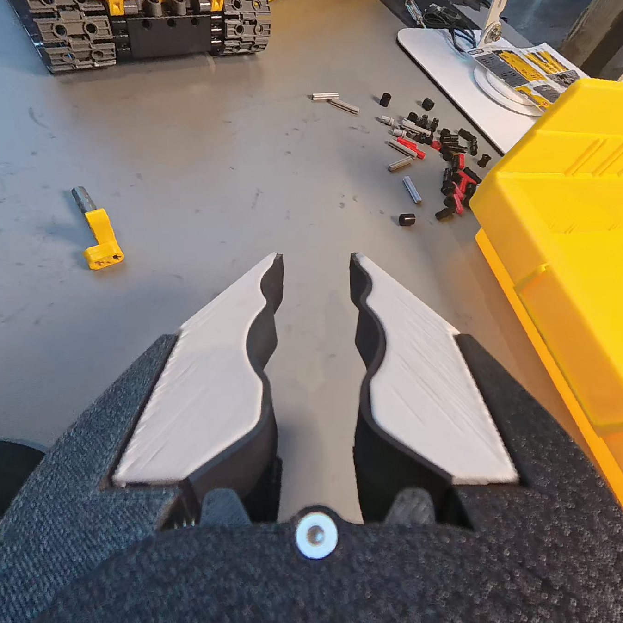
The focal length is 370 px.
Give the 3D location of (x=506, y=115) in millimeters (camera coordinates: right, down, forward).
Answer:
(183, -184, 334)

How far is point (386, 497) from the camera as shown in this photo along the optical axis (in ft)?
0.513

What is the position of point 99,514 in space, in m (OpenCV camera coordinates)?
(-0.033, 0.031, 0.060)

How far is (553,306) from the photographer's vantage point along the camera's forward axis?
0.581ft

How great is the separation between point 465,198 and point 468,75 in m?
0.185

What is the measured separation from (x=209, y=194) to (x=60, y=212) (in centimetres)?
7.5

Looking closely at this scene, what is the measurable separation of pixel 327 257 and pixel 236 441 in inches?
6.17

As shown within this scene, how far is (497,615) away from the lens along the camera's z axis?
0.046 metres

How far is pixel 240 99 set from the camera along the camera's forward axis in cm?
26.5

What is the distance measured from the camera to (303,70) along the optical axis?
0.993 feet

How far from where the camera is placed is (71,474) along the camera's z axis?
0.215 feet

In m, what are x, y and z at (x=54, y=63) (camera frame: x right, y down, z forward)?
(-0.152, -0.149, 0.218)

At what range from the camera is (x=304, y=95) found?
0.285 m

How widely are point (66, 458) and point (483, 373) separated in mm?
83

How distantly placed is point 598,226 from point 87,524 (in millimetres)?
342

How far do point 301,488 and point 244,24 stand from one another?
302mm

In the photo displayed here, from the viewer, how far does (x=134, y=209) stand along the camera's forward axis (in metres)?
0.201

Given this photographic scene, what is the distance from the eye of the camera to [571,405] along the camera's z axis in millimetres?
192
